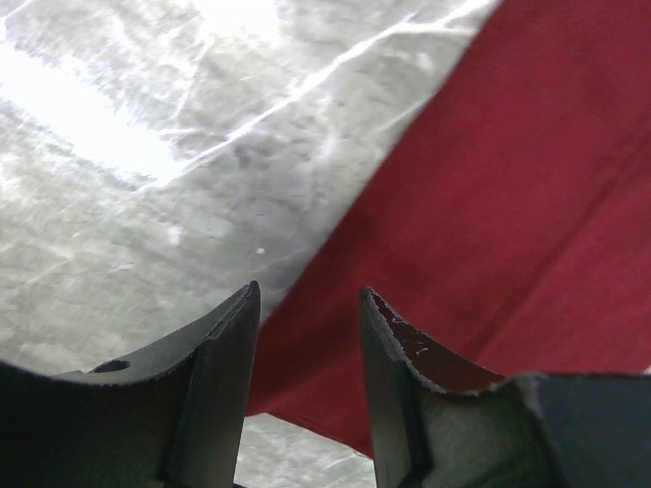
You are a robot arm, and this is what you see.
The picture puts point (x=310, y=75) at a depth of 0.145 m.
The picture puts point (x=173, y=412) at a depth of 0.067 m.
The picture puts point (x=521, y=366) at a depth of 0.227 m.
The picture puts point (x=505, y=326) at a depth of 0.210 m.
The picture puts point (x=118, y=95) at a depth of 0.133 m.
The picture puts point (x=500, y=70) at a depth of 0.159 m.
